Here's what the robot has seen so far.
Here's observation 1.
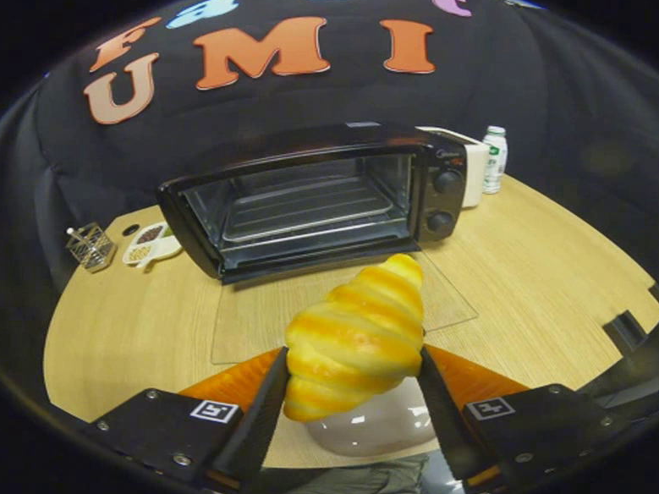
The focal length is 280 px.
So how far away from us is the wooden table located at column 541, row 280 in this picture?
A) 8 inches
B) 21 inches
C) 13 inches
C

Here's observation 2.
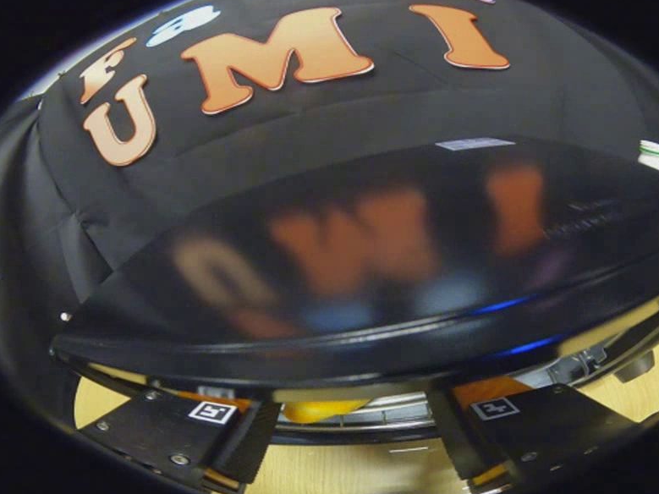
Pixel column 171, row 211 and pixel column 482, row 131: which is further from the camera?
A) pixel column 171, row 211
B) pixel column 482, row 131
A

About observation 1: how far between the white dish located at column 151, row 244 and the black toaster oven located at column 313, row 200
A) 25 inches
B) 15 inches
B

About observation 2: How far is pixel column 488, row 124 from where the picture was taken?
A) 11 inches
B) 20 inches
B

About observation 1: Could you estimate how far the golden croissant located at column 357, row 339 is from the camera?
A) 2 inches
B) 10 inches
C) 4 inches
C

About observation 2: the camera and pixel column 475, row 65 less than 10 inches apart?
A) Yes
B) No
B

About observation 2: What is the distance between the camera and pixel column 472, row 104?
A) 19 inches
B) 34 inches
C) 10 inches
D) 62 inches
A

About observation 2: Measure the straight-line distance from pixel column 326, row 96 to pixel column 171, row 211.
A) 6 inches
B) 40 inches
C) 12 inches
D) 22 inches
D

